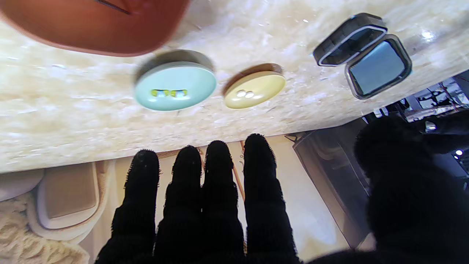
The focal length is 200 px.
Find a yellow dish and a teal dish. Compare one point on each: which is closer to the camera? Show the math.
Yellow dish: at (259, 92), depth ≈ 32.9 cm
Teal dish: at (178, 84), depth ≈ 25.6 cm
Depths: 25.6 < 32.9
Closer: teal dish
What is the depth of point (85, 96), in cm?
23.6
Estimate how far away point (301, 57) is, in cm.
28.5
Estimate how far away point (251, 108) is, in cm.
42.7
